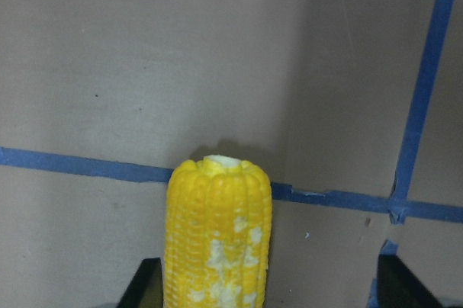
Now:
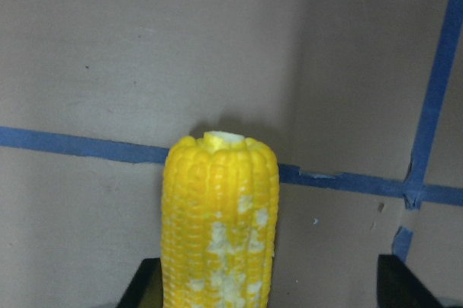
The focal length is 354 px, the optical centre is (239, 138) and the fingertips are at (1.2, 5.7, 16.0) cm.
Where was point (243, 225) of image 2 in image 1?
[239, 242]
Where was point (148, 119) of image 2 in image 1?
[152, 142]
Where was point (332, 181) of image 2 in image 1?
[322, 198]
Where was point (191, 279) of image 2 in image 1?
[191, 291]
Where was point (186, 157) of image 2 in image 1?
[187, 181]
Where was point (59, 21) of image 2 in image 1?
[71, 54]
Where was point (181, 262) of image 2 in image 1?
[182, 276]
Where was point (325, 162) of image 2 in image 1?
[315, 180]
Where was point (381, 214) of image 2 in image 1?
[368, 228]
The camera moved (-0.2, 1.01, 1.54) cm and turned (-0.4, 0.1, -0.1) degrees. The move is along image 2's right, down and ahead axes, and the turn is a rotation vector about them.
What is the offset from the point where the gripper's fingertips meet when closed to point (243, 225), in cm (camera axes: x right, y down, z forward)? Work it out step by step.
Match in image 1: (239, 242)
Lens distortion: small
Without the rotation = (239, 242) rotated by (0.4, -0.1, 0.1) degrees = (238, 239)
Disparity in y = 239 - 225 = 14 px
Pixels from centre = 239 - 138 = 101 px
Depth = (focal length × move down - pixels from centre × move ahead) / disparity = (354 × 1.01 - 101 × 1.54) / 14 = (357.54 - 155.54) / 14 = 202 / 14 = 14.4 cm
Right of the camera = (x - centre x) × depth / focal length = (243 - 239) × 14.4 / 354 = 0.2 cm
Down from the camera = (y - centre y) × depth / focal length = (225 - 138) × 14.4 / 354 = 3.5 cm
Offset = (right, down, depth) - fingertips = (0.2, 3.5, 14.4) - (1.2, 5.7, 16.0) = (-1.0, -2.2, -1.6) cm
Between the fingers? no
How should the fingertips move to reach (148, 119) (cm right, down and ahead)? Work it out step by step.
Match in image 1: (152, 142)
Lens distortion: small
Without the rotation = (152, 142) rotated by (0.4, -0.1, 0.1) degrees = (151, 139)
Disparity in y = 139 - 119 = 20 px
Pixels from centre = 139 - 138 = 1 px
Depth = (focal length × move down - pixels from centre × move ahead) / disparity = (354 × 1.01 - 1 × 1.54) / 20 = (357.54 - 1.54) / 20 = 356 / 20 = 17.8 cm
Right of the camera = (x - centre x) × depth / focal length = (148 - 239) × 17.8 / 354 = -4.6 cm
Down from the camera = (y - centre y) × depth / focal length = (119 - 138) × 17.8 / 354 = -1.0 cm
Offset = (right, down, depth) - fingertips = (-4.6, -1.0, 17.8) - (1.2, 5.7, 16.0) = (-5.8, -6.7, 1.8) cm
Between the fingers? no
